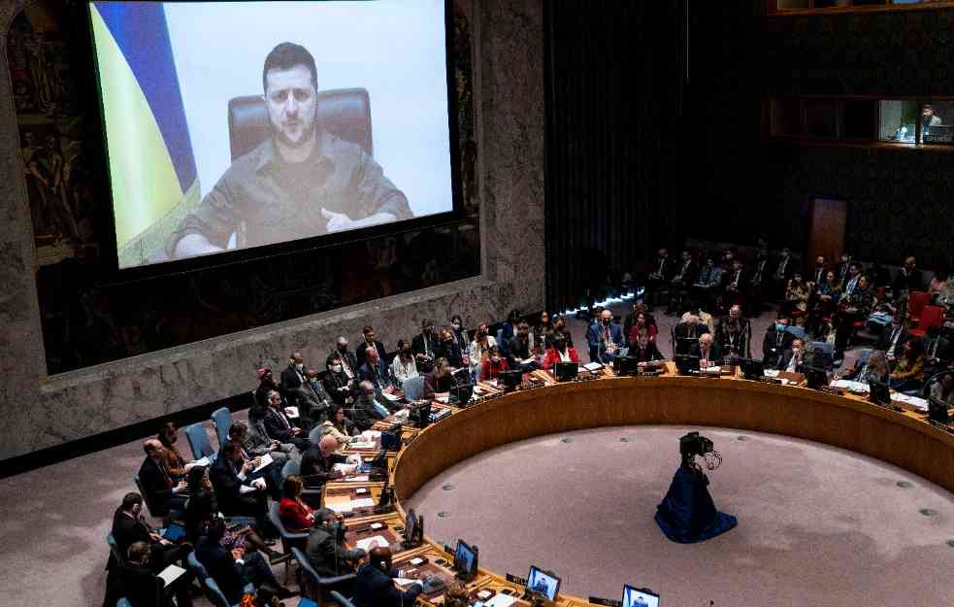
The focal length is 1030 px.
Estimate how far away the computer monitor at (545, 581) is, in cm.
756.6
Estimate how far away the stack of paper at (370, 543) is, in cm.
846.1
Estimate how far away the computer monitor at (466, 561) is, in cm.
795.7
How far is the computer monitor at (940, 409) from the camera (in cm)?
1077.3
